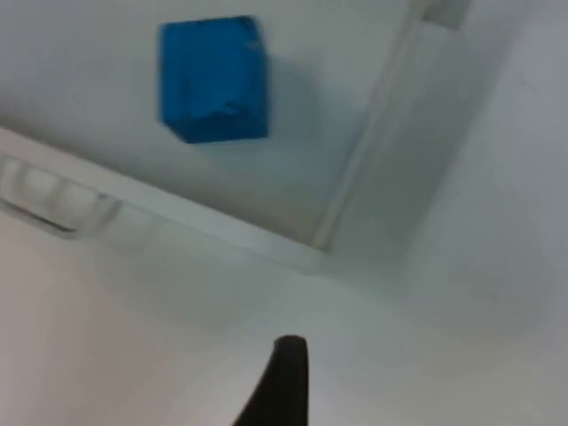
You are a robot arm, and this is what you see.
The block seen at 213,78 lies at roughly 27.0 centimetres from the camera.
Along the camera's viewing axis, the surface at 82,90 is 33.9 centimetres out.
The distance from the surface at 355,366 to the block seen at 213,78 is 16.8 centimetres.
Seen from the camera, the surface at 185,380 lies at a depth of 29.8 centimetres.
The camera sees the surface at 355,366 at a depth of 29.3 centimetres.
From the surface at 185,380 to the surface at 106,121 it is 16.2 centimetres.
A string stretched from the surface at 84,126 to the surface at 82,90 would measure 2.4 centimetres.
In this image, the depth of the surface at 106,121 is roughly 33.3 centimetres.
